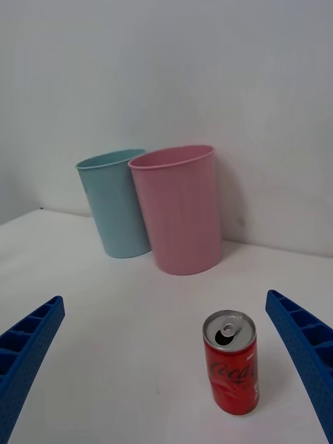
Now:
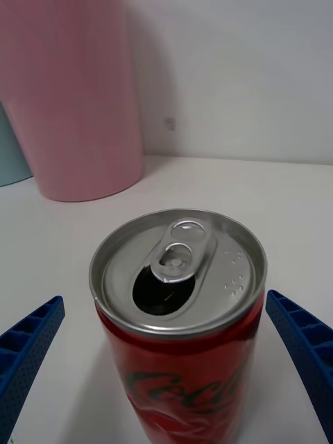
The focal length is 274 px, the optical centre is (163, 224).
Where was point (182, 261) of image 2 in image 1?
[230, 330]
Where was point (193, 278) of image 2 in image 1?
[233, 336]
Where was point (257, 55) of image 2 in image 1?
[300, 190]
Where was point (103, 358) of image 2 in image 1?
[196, 367]
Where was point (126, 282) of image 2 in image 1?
[213, 334]
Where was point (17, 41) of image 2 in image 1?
[160, 197]
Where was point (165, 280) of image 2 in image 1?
[224, 335]
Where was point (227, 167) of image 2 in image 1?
[281, 257]
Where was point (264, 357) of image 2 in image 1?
[276, 381]
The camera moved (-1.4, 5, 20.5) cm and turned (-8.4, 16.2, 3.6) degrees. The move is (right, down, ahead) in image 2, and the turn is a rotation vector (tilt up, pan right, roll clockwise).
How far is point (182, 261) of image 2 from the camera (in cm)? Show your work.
Same point in image 1: (230, 330)
Lens distortion: small
Without the rotation = (230, 330) rotated by (8.4, -16.2, -3.6) degrees = (155, 282)
Shift in x = 155 − 182 = -27 px
Pixels from centre = 155 − 163 = -8 px
Depth = (focal length × move right − pixels from centre × move ahead) ÷ shift = (274 × (-1.4) − (-8) × 20.5) ÷ (-27) = (-383.6 − (-164)) ÷ (-27) = -219.6 ÷ (-27) = 8.1 cm
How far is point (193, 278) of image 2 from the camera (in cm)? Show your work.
Same point in image 1: (233, 336)
Lens distortion: small
Without the rotation = (233, 336) rotated by (8.4, -16.2, -3.6) degrees = (158, 287)
Shift in x = 158 − 193 = -35 px
Pixels from centre = 158 − 163 = -5 px
Depth = (focal length × move right − pixels from centre × move ahead) ÷ shift = (274 × (-1.4) − (-5) × 20.5) ÷ (-35) = (-383.6 − (-102.5)) ÷ (-35) = -281.1 ÷ (-35) = 8.0 cm
